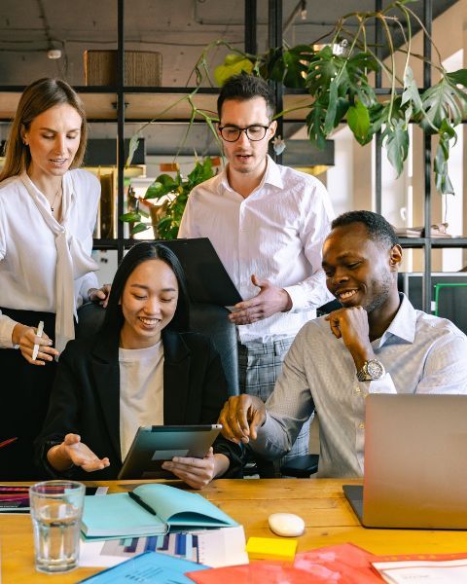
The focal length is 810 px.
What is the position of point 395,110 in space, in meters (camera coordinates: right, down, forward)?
(0.67, -0.75, 3.32)

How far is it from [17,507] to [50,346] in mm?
756

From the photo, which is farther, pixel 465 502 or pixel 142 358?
pixel 142 358

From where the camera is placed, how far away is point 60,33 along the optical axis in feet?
26.2

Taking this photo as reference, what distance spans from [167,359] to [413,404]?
894 millimetres

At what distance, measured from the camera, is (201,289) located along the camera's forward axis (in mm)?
2188

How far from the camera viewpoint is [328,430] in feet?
6.30

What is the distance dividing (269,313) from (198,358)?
1.05 ft

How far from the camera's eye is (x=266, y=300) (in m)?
2.28

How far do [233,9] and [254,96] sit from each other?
520 cm

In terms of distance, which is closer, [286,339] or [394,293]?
[394,293]

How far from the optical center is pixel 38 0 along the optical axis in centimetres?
710

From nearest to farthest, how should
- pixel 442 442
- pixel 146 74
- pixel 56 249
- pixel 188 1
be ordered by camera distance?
pixel 442 442 < pixel 56 249 < pixel 146 74 < pixel 188 1

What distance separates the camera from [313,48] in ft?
11.3

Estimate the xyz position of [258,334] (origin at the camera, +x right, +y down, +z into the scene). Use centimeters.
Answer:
(8, 13, 253)

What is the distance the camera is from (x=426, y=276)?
11.4 feet

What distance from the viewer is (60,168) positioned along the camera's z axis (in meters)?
2.28

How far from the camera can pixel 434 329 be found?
1.92 metres

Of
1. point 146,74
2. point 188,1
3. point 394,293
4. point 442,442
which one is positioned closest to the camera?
point 442,442

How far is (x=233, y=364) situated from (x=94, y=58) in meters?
1.84

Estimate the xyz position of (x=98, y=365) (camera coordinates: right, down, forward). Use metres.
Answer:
(-0.34, 0.18, 2.01)

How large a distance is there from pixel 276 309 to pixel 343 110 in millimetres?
1234

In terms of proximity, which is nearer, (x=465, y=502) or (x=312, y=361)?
(x=465, y=502)
